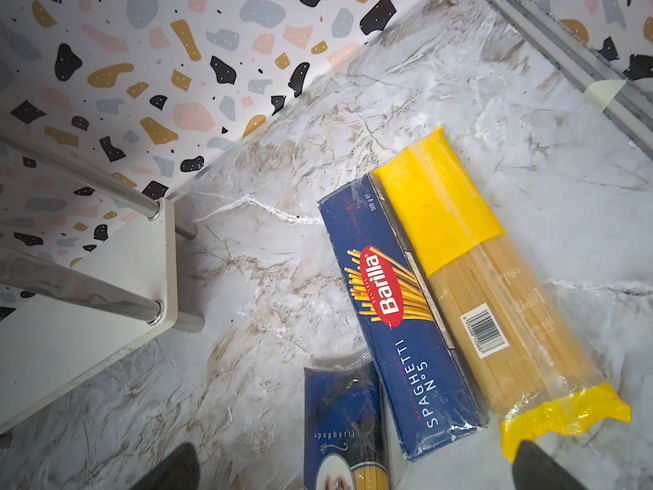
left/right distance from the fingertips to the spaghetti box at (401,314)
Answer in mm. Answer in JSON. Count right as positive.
{"right_mm": 43}

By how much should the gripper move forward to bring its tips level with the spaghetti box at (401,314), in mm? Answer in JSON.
{"result_mm": 180}

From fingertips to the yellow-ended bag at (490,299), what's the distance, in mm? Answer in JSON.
{"result_mm": 216}

